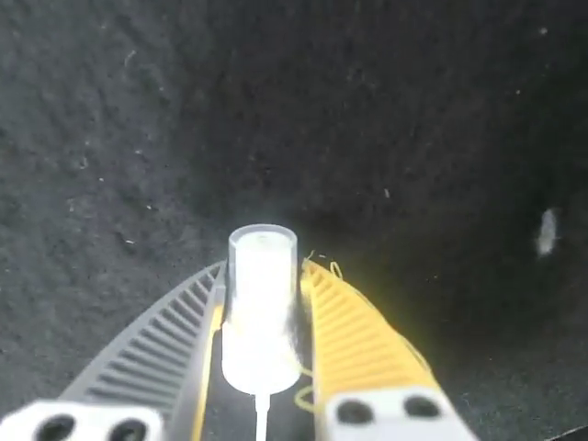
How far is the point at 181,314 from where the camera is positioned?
0.10 m

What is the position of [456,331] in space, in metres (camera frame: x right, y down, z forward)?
(0.060, 0.040, 0.152)

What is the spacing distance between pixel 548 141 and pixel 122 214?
5.21 inches

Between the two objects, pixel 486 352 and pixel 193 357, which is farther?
pixel 486 352

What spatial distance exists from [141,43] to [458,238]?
112 mm

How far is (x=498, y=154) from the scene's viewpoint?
126mm

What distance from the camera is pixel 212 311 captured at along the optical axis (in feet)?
0.35

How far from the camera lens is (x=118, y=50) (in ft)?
0.37

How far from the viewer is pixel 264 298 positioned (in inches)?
4.39

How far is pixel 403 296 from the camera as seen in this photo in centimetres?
14.6

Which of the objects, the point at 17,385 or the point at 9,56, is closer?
the point at 9,56

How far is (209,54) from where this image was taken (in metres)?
0.11

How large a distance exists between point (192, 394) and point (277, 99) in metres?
0.08

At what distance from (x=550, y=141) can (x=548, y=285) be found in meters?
0.05

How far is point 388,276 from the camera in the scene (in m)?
0.14

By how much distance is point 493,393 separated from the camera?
16.3 centimetres

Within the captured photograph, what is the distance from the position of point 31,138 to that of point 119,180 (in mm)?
27

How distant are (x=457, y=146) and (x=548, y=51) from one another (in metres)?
0.03

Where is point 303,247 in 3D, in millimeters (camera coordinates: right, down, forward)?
(4, 9, 137)

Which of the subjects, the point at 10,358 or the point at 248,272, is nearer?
the point at 248,272

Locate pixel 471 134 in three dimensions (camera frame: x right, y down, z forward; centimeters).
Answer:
(5.3, -2.5, 12.3)
